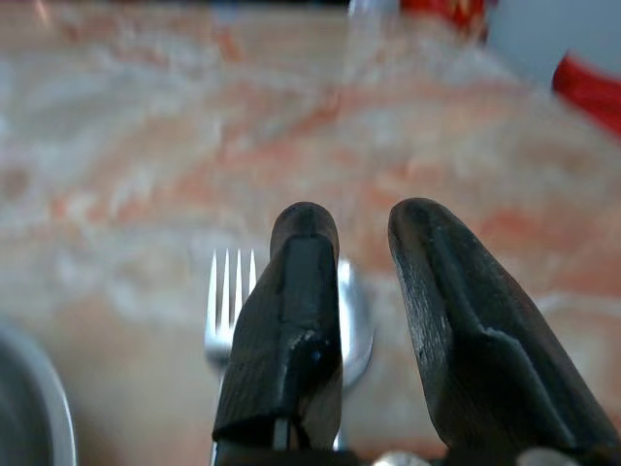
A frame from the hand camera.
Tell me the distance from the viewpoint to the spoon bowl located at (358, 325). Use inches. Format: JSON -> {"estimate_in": 6.6}
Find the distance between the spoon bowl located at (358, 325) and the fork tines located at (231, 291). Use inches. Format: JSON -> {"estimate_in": 2.4}
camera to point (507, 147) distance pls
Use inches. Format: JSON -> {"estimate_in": 12.2}
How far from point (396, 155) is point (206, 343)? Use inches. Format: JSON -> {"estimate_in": 7.7}
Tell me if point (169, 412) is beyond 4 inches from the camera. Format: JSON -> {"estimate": true}
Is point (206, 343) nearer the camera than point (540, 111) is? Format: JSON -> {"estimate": true}
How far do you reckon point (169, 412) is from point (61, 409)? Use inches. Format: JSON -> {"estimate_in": 1.4}
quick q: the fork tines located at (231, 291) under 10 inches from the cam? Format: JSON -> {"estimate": true}
